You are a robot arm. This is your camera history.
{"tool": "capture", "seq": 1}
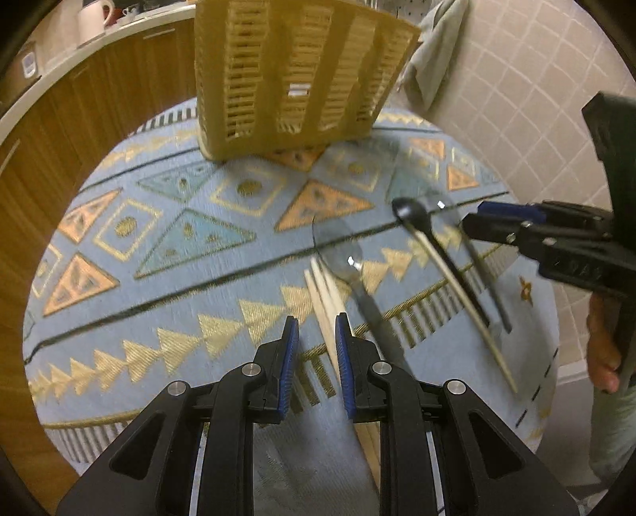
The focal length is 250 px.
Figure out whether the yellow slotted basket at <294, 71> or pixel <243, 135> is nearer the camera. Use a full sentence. In the depth comparison of pixel <243, 135> and the yellow slotted basket at <294, 71>, the closer one is the yellow slotted basket at <294, 71>.
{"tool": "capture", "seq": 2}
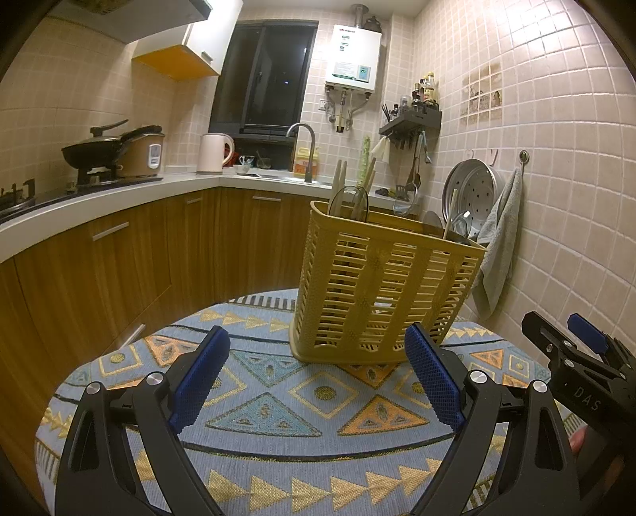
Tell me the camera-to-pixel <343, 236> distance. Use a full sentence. Pixel <343, 236> has a depth from the camera of 0.185 m.
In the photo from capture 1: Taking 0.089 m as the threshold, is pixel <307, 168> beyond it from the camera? Yes
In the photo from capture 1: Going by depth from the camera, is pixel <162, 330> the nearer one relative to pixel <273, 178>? Yes
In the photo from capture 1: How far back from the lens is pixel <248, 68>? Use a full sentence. From the lens, pixel <248, 68> is about 0.121 m away.
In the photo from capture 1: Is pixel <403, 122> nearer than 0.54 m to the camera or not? Yes
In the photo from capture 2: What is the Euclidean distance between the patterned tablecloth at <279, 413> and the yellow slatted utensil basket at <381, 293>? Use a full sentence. A string stretched from the patterned tablecloth at <279, 413> to the yellow slatted utensil basket at <381, 293> would measure 0.135 m.
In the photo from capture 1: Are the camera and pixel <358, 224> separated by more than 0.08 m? Yes
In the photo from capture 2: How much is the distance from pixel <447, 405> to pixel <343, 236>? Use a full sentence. Pixel <447, 405> and pixel <343, 236> are 0.143 m apart.
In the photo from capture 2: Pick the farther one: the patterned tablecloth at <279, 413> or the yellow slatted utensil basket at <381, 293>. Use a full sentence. Between the patterned tablecloth at <279, 413> and the yellow slatted utensil basket at <381, 293>, the one lying at greater depth is the yellow slatted utensil basket.
